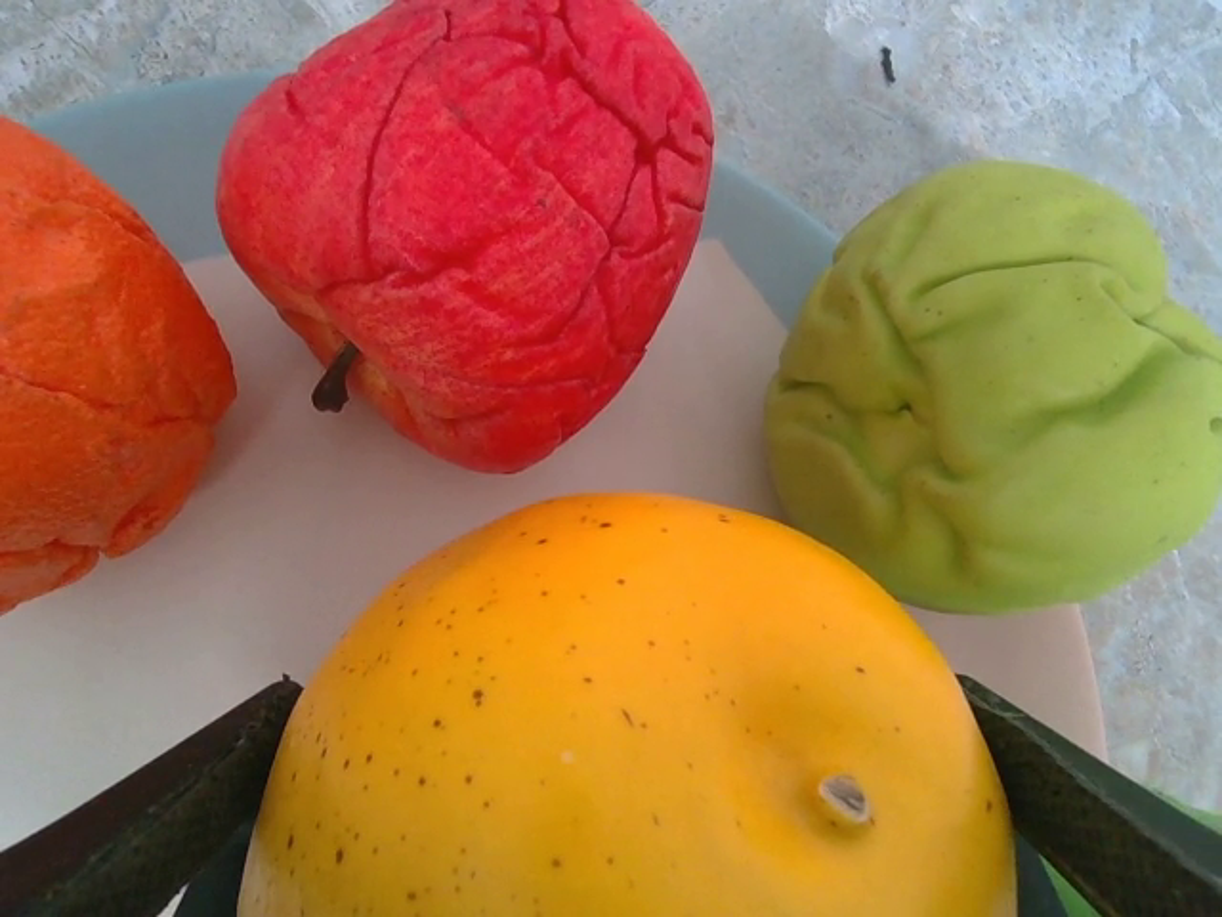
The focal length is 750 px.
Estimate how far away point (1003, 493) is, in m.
0.092
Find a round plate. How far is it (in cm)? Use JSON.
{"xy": [287, 554], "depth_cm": 11.9}
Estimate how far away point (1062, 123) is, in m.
0.184
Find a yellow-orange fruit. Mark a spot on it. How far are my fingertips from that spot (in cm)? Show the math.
Where the fingertips would meet: pixel (619, 719), depth ~ 9.6 cm
Yellow-orange fruit: pixel (575, 786), depth ~ 5.8 cm
Forward = object depth - fingertip depth = 5.8 - 9.6 = -3.8 cm
Right of the fingertips ~ -0.4 cm
Down from the fingertips ~ -0.8 cm
Distance = sqrt(forward**2 + right**2 + down**2) = sqrt((-3.8)**2 + (-0.4)**2 + (-0.8)**2) = 3.9 cm
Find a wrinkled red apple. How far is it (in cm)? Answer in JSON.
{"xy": [468, 230], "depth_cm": 7.8}
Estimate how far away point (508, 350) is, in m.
0.083
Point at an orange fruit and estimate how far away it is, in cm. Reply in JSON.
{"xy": [88, 362], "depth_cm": 7.3}
